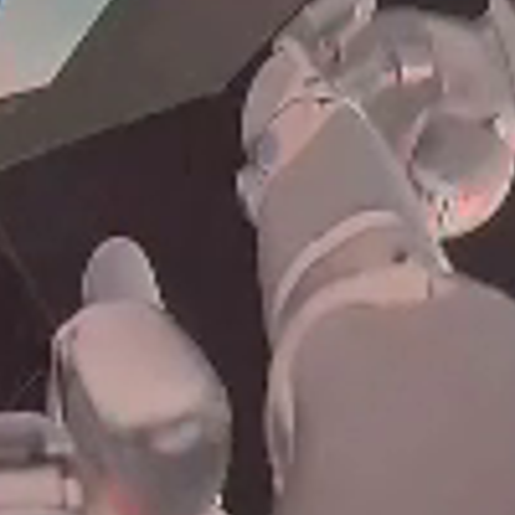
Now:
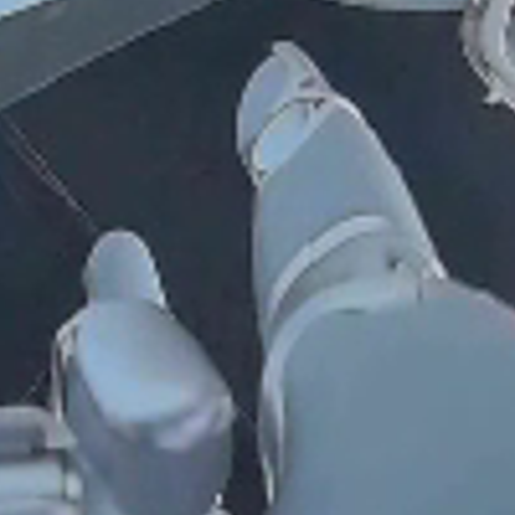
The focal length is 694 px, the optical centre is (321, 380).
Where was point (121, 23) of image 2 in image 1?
[82, 118]
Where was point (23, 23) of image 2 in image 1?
out of view
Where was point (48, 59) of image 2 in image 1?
out of view
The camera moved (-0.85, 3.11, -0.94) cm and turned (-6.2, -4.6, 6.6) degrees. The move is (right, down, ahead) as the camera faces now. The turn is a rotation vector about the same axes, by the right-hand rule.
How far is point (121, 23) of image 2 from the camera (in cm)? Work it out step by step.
In image 1: (82, 118)
Lens distortion: too large to triangulate
Depth: about 49.7 cm
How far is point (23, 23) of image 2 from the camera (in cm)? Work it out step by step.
In image 1: out of view, so can't triangulate
Depth: about 35.1 cm
